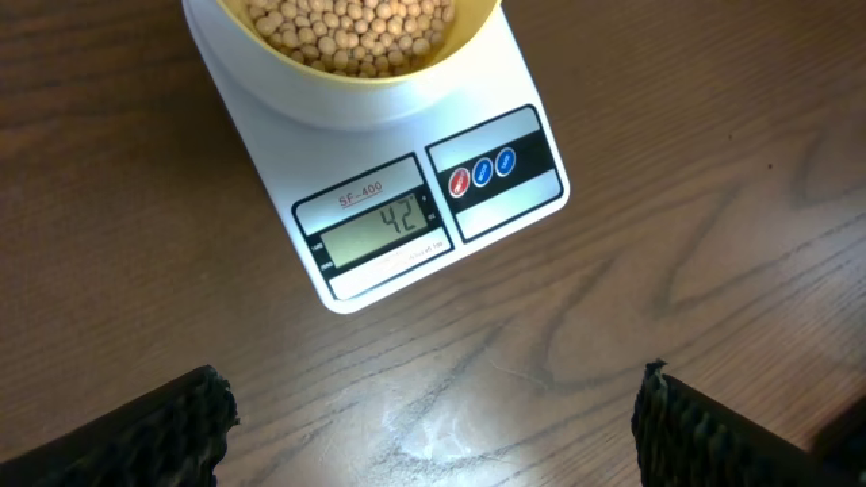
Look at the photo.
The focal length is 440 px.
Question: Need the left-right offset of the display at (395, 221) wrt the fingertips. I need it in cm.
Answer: Approximately 2.0cm left.

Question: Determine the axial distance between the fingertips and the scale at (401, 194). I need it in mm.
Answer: 141mm from the fingertips.

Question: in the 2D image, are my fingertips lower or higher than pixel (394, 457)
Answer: In the 2D image, the fingertips appear higher than pixel (394, 457).

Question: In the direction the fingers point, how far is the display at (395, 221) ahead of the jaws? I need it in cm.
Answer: Around 13.6cm to go.

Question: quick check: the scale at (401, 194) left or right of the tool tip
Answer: Easy: left.

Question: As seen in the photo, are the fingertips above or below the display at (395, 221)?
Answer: In the photo, the fingertips are below the display at (395, 221).

